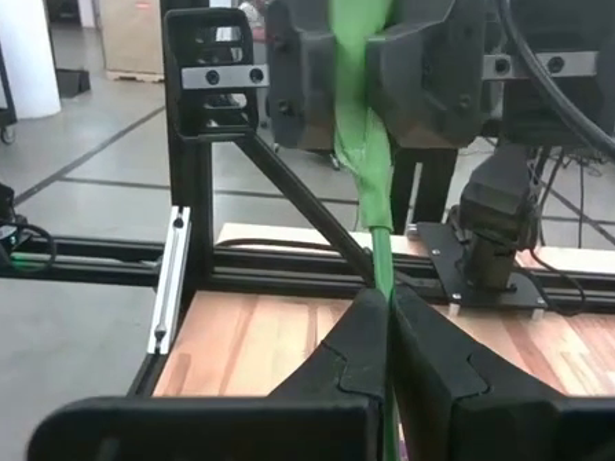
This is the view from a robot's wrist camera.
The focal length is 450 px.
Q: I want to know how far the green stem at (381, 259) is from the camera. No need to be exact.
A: 11 centimeters from the camera.
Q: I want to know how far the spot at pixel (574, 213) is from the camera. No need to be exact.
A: It's about 302 centimeters away.
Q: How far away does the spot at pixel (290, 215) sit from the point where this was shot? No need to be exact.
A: 267 centimeters from the camera.
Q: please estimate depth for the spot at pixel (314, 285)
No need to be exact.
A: Maybe 54 centimeters.
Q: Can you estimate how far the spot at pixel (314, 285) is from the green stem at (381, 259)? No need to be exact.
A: That's roughly 44 centimeters.
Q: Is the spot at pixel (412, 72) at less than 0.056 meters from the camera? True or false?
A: false
